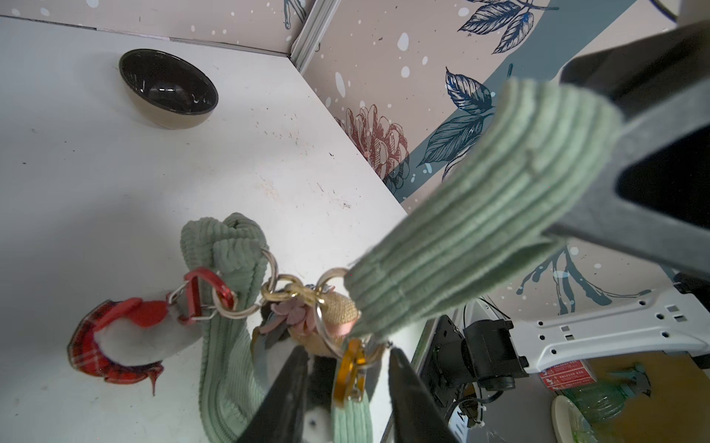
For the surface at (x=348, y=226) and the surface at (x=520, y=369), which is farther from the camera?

The surface at (x=348, y=226).

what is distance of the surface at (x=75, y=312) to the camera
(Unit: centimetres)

22.7 cm.

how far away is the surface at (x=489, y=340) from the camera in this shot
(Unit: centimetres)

38.2 cm.

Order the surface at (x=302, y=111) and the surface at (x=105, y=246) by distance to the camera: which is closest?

The surface at (x=105, y=246).

